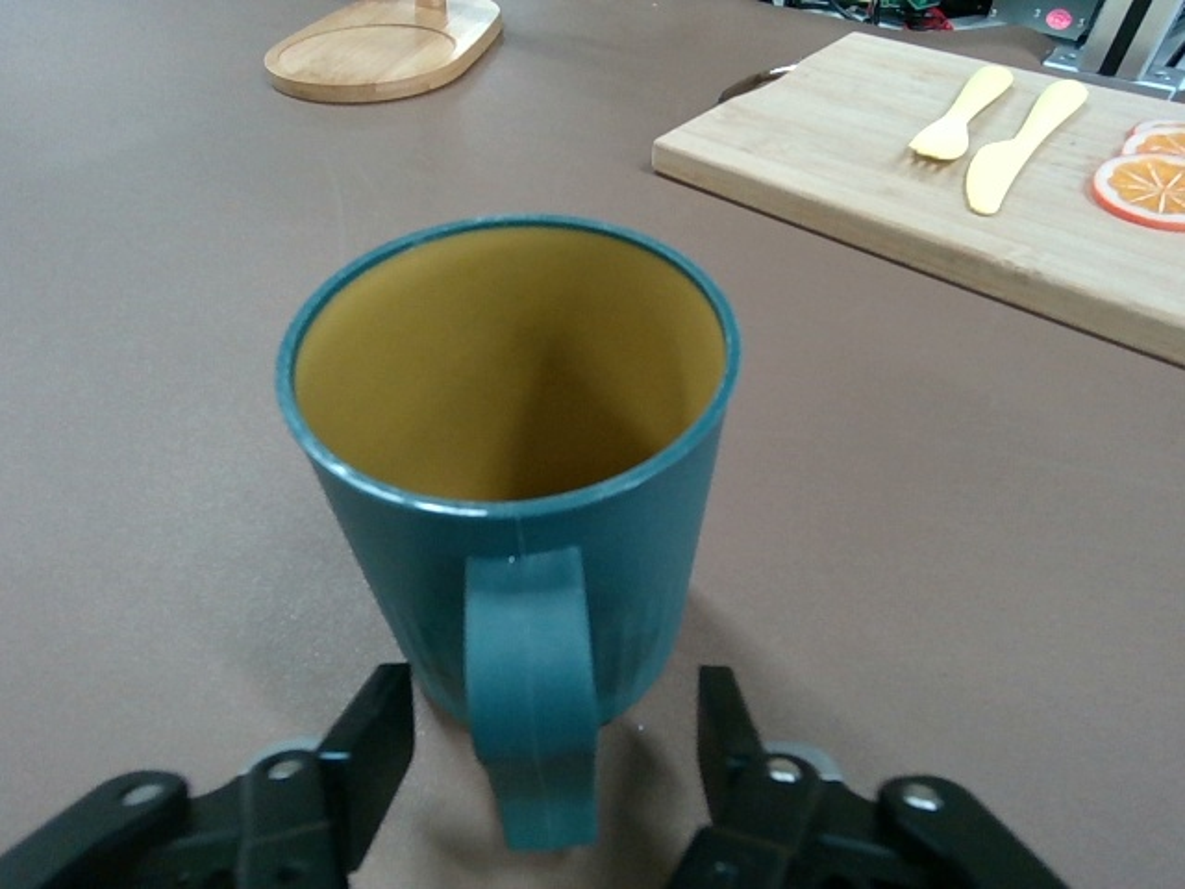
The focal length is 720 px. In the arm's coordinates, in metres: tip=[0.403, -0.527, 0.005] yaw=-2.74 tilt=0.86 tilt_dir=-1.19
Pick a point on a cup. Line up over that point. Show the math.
Cup: pixel (504, 388)
Where the gripper would land: (553, 723)
Error right in the image ≈ -0.013 m
Error up in the image ≈ 0.072 m
Image right, in the arm's axes = (cos(yaw), sin(yaw)) = (cos(-2.74), sin(-2.74)) = (-0.920, -0.391)
Image up, in the arm's axes = (-sin(yaw), cos(yaw)) = (0.391, -0.920)
Move = error right × image right + error up × image up = -0.013 × (-0.920, -0.391) + 0.072 × (0.391, -0.920) = (0.040, -0.061) m
New position = tip + move = (0.403, -0.527) + (0.040, -0.061) = (0.443, -0.588) m
Distance to move = √(0.040² + (-0.061)²) = 0.073 m
Lined up before moving (within 0.02 m)? 0.073 ≥ 0.02, so no
